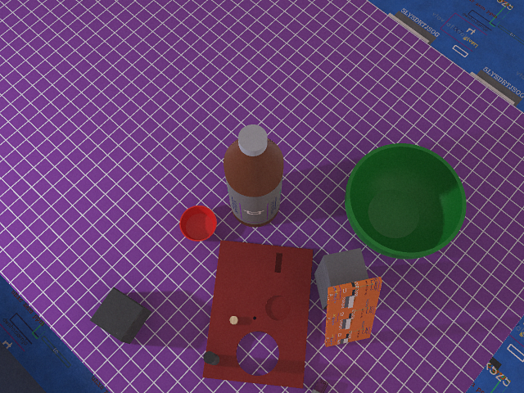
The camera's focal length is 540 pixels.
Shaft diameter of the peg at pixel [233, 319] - 0.4 in
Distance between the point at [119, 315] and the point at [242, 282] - 6.3 in
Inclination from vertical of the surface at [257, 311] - 90°
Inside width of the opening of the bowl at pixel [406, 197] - 5.6 in
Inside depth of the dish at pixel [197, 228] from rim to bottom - 0.6 in
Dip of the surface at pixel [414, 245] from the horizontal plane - 47°
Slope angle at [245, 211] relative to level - 90°
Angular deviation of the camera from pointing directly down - 19°
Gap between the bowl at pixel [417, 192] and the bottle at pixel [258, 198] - 3.2 in
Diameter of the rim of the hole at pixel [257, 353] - 2.1 in
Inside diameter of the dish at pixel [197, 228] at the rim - 1.8 in
